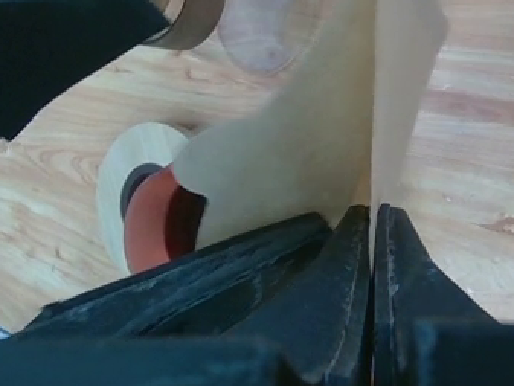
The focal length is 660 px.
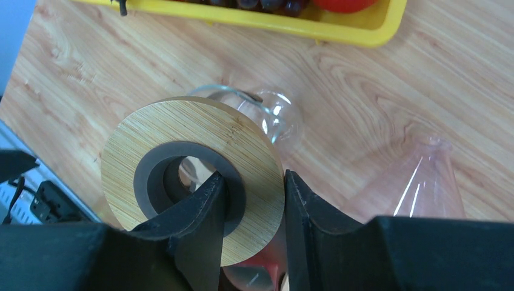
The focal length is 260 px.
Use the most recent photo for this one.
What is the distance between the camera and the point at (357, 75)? 26.7 cm
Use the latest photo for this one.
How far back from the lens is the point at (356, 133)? 27.4 cm
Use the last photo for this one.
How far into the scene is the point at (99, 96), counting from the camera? 37.2 cm
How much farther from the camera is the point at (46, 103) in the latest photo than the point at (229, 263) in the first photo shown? 28.4 cm
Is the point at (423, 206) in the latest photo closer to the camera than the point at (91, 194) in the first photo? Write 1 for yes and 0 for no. 1
